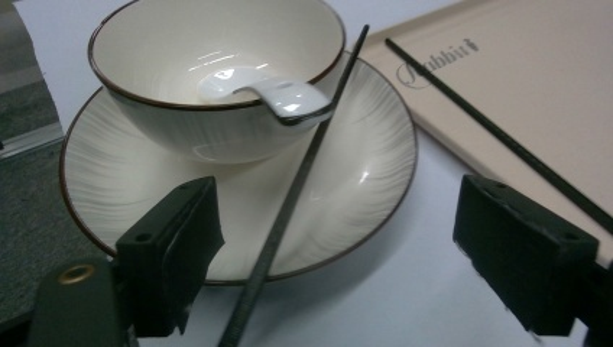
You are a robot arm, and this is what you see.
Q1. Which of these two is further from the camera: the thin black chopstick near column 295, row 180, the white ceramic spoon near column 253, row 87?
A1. The thin black chopstick.

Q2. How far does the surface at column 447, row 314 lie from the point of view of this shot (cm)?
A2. 14.5 cm.

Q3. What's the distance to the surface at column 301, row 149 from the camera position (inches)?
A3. 7.6 in.

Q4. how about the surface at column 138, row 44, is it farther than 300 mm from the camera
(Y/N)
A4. N.

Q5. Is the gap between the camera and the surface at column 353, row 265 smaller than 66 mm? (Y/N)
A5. N.

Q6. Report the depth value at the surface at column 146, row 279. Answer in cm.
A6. 6.3 cm.

